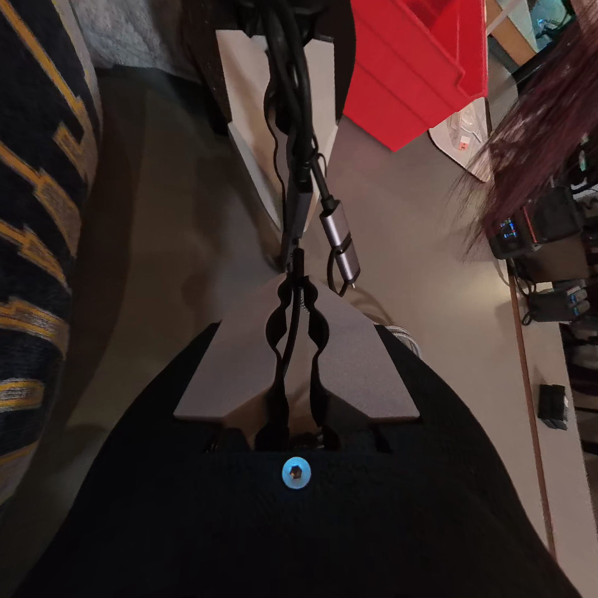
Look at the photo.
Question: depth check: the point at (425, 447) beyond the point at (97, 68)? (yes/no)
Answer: no

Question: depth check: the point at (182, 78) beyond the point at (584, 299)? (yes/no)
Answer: no

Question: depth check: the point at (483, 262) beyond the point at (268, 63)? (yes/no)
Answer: yes

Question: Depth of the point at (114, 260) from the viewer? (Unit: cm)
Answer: 16.2 centimeters

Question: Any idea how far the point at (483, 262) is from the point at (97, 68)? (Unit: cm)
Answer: 49.0 centimeters

